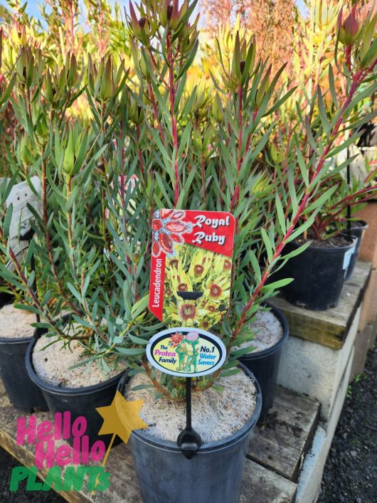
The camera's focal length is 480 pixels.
[INFO] the wooden plank at <331, 318> width, estimated: 19.2 cm
[INFO] nearest pick (the black plastic pot at <267, 365>, the metal label stake at <188, 432>): The metal label stake
[INFO] the pot rim at <205, 445> depth value: 58.7 cm
[INFO] closer to viewer the printed plant tag at <190, 266> vs the wooden plank at <331, 318>: The printed plant tag
